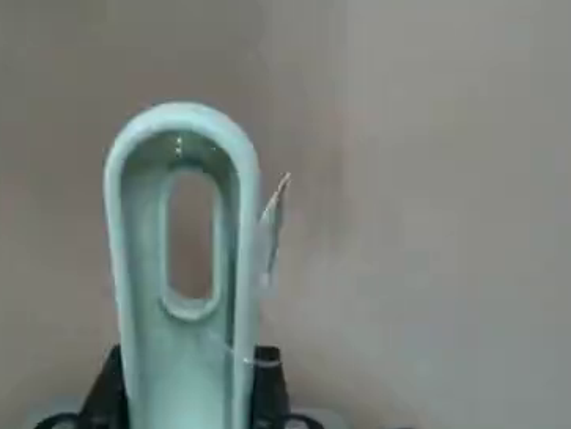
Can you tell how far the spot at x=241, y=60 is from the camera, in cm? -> 22.0
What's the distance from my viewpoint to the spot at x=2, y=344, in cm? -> 23.6
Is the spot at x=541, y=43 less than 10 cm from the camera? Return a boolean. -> False
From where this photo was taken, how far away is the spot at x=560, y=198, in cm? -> 22.7
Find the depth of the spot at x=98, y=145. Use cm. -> 22.5
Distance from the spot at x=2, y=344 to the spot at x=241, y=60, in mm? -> 146
